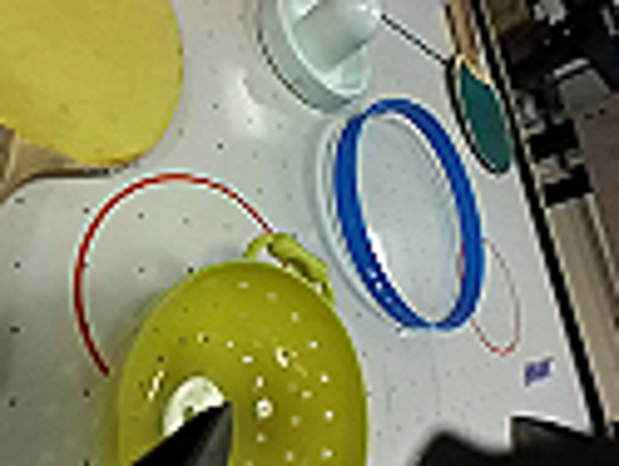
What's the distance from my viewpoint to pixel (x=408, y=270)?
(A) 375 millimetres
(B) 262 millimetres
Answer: A
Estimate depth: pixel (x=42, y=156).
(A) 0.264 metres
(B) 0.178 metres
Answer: B
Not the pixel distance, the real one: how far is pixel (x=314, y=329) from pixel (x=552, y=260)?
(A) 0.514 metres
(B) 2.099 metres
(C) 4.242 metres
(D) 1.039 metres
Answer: A
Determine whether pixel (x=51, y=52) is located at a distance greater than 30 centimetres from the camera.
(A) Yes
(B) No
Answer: B
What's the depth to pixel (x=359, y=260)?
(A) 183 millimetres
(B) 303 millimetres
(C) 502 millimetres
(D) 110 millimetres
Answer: B
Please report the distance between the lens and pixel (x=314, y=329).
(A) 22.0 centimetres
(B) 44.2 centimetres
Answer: A
